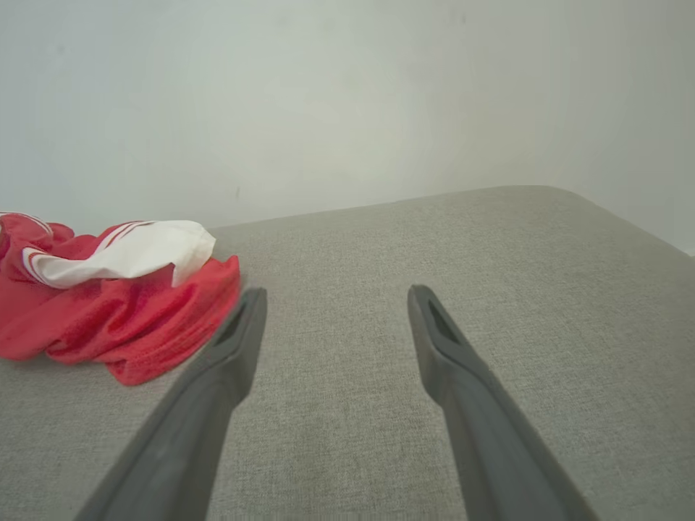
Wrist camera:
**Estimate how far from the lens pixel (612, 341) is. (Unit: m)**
0.211

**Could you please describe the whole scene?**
A crumpled red cloth with white parts rests at the left of a grey, fabric-like surface. Two gripper fingers extend into view from the bottom of the image. A plain, pale wall stands in the background, and the rest of the surface is empty.

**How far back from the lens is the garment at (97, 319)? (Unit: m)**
0.233

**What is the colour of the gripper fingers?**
Dark grey.

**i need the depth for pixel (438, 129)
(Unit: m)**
0.572

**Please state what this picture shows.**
The picture shows a crumpled piece of fabric lying on a flat, textured surface, with two gripper fingers in the foreground.

